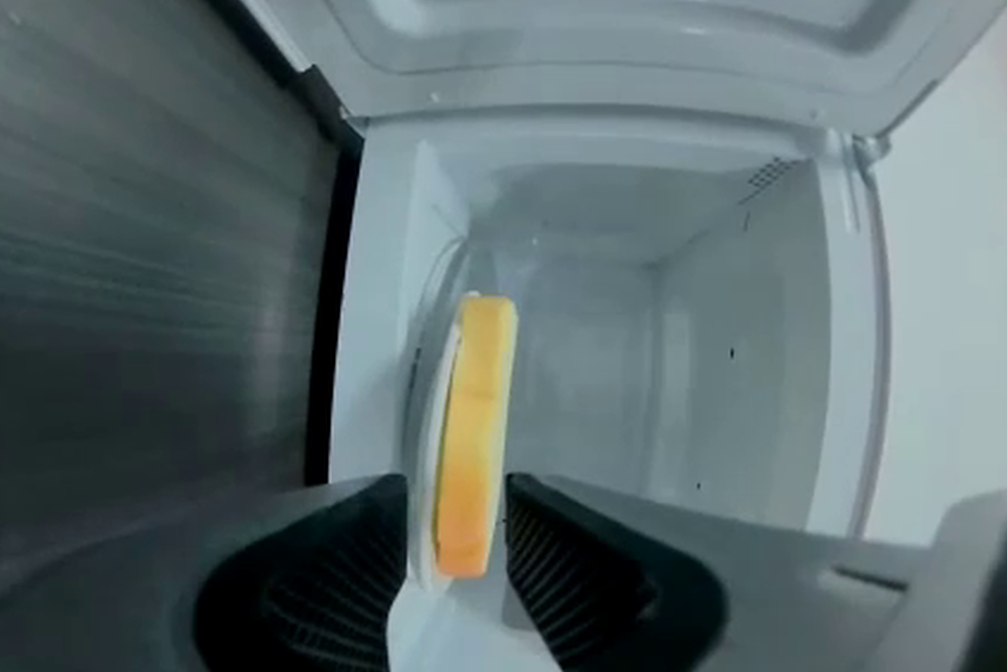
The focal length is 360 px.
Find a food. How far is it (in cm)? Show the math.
Position in the image: (477, 415)
Edge pixels: (440, 435), (504, 441)
Size in pixels = √((504 - 440)² + (441 - 435)²) = 64 px
Physical size ≈ 2.3 cm
Distance from the camera = focal length × physical size / size in pixels = 360 × 2.3 / 64 = 12.9 cm
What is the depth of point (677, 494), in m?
0.269
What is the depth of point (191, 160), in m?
0.094
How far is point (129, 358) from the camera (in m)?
0.080
